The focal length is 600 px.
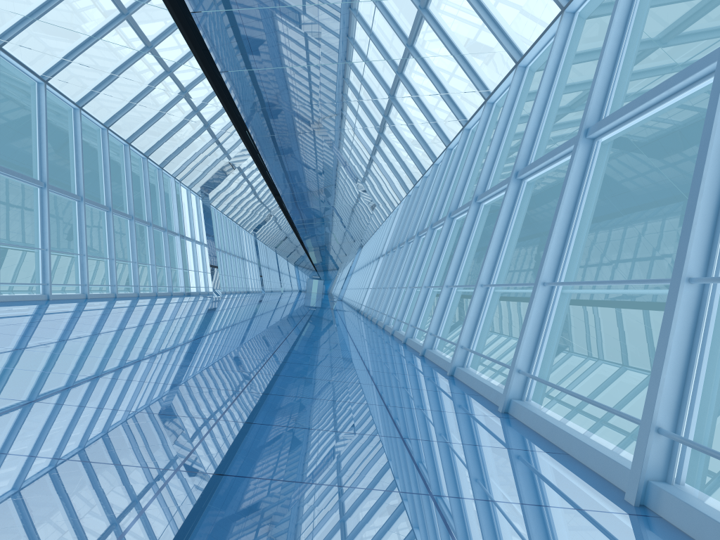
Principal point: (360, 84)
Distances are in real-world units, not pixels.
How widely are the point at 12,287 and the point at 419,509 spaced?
33.4 meters

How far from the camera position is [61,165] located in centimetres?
3317

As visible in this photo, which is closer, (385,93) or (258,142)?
(385,93)

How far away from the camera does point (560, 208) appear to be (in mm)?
4884

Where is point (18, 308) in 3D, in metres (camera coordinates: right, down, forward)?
(-5.24, 3.43, 9.13)

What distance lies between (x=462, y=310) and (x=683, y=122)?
28.7m

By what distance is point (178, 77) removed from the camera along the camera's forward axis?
947cm

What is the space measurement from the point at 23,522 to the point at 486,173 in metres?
7.87

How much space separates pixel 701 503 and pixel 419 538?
119 centimetres

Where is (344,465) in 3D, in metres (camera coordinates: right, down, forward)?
(-0.07, 1.69, 2.63)

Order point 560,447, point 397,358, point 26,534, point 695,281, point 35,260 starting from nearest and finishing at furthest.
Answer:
point 26,534, point 695,281, point 560,447, point 397,358, point 35,260

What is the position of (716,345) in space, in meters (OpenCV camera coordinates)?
(20.32, 14.86, 33.89)

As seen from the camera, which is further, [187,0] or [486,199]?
[486,199]

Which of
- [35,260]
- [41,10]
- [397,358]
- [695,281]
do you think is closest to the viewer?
[695,281]

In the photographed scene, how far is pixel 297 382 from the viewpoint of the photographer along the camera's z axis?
481cm

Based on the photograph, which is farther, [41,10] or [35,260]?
[35,260]

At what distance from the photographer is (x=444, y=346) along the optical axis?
57.6 feet

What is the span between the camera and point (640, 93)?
3911cm

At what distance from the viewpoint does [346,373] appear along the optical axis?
18.4ft

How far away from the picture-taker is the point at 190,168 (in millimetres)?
20033

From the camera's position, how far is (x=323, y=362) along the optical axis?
20.6 ft

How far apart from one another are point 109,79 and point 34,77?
3.03m

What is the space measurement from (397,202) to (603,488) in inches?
884
